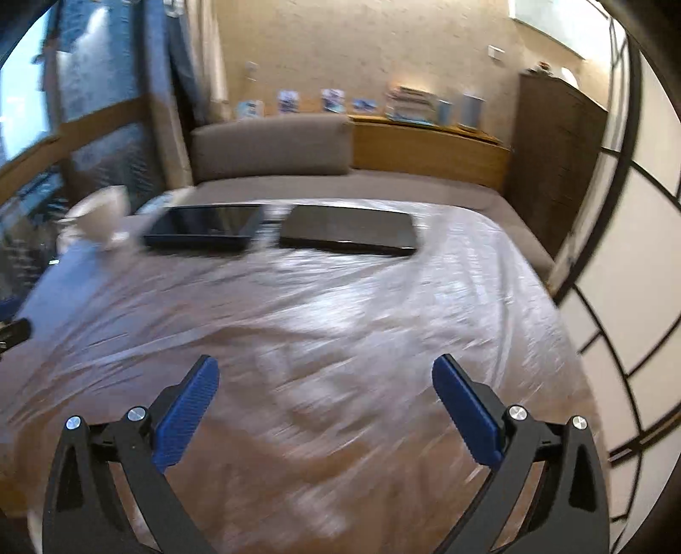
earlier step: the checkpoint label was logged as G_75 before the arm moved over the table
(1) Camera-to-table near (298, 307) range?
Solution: Approximately 19cm
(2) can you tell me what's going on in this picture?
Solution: a gripper with two blue-padded fingers is reaching over a table with a shiny plastic cover, with a white cup and two flat dark objects on it and a cushioned bench behind.
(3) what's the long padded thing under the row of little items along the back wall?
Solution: a grey cushioned bench
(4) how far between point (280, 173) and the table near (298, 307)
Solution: Approximately 135cm
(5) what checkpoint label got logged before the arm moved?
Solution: G_75
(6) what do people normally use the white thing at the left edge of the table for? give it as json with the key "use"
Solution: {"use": "holding drinks"}
